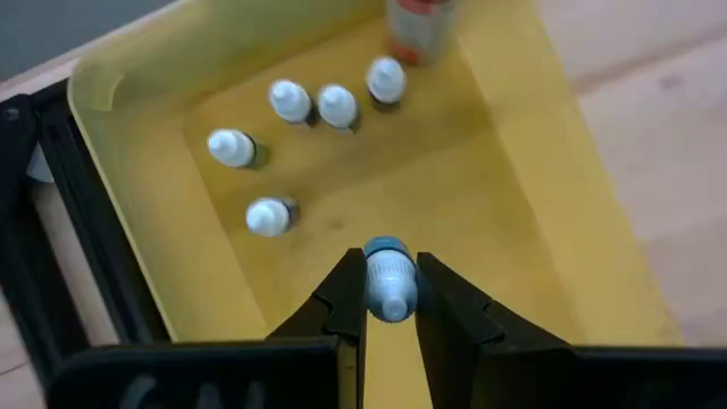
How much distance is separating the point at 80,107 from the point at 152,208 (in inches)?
2.97

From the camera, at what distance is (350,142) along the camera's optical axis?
0.689 feet

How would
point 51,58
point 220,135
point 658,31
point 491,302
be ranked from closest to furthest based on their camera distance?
point 491,302 < point 220,135 < point 658,31 < point 51,58

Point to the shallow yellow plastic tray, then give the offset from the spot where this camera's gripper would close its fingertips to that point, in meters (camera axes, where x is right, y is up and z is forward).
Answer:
(534, 205), offset (0.083, 0.021, 0.093)

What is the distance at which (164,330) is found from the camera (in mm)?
210

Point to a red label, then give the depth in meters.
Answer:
(409, 53), 0.192 meters

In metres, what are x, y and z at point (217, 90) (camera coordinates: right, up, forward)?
(-0.086, 0.068, 0.213)

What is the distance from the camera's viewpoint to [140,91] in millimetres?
186

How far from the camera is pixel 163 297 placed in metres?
0.22

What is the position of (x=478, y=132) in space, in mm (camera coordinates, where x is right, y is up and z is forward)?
(62, 42, 204)

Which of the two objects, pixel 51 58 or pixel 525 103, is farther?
pixel 51 58

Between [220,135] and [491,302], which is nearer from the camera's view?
[491,302]

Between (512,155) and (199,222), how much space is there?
0.18 meters

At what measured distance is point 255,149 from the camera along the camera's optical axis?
19.2cm

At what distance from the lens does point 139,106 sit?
0.20 meters

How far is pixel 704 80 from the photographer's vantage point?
0.638 ft

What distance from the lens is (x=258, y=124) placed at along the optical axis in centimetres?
21.4

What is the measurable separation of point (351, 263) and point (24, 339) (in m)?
0.23

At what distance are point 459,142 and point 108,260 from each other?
206mm
